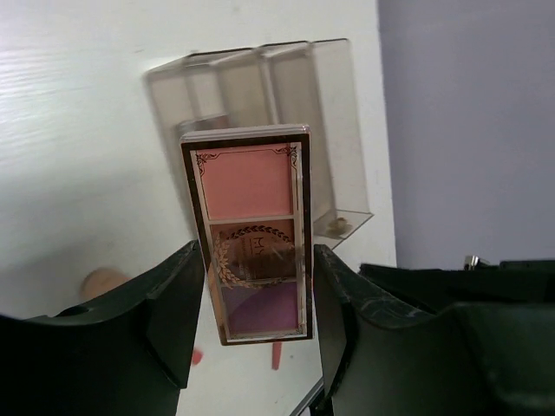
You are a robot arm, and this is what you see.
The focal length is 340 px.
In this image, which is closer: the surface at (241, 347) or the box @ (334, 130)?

the surface at (241, 347)

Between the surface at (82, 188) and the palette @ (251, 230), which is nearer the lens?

the palette @ (251, 230)

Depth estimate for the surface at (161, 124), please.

296 mm

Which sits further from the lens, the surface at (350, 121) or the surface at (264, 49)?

the surface at (350, 121)

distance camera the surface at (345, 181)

528 mm

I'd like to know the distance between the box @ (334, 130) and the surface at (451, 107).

242 mm

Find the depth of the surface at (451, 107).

579 mm

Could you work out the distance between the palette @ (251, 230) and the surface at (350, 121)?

434 mm

